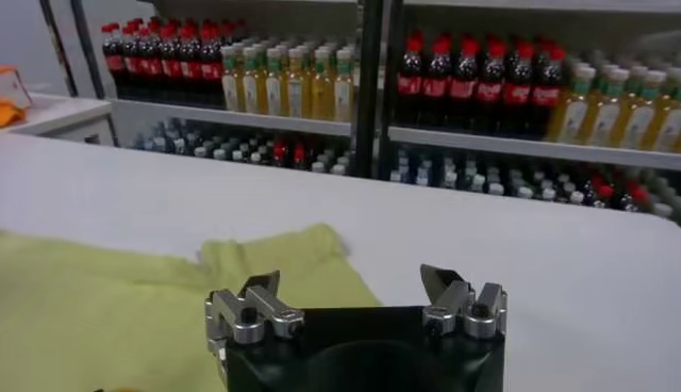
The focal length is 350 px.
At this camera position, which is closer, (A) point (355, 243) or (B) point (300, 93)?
(A) point (355, 243)

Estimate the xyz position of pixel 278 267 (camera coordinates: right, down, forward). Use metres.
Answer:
(-0.071, 0.072, 0.378)

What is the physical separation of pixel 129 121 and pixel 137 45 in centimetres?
38.3

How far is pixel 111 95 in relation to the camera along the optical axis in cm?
124.3

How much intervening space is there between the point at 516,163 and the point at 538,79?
34.4 centimetres

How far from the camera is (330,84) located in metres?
1.032

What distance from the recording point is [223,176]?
56.1 centimetres

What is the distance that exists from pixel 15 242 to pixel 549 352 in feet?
1.858

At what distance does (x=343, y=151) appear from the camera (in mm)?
1272

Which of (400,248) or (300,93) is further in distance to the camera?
(300,93)

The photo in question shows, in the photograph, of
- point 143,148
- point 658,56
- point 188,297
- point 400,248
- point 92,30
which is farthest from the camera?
point 92,30

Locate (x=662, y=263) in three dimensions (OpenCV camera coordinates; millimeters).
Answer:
(367, 73, 403)

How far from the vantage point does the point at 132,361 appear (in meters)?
0.274

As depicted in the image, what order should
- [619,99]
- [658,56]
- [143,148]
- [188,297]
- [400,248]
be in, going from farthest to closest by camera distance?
[143,148]
[658,56]
[619,99]
[400,248]
[188,297]

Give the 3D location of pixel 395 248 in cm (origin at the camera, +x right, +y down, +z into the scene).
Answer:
(6.0, 5.7, 41.4)

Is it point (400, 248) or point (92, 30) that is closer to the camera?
point (400, 248)

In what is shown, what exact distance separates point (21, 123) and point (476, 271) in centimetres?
97.5

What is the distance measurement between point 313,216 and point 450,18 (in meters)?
0.956

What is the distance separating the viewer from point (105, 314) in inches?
12.33

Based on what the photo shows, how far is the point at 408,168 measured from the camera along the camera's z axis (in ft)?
3.811

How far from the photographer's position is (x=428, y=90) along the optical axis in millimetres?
967

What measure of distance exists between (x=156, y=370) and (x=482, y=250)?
34.7 cm

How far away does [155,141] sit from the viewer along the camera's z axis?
125.6 centimetres
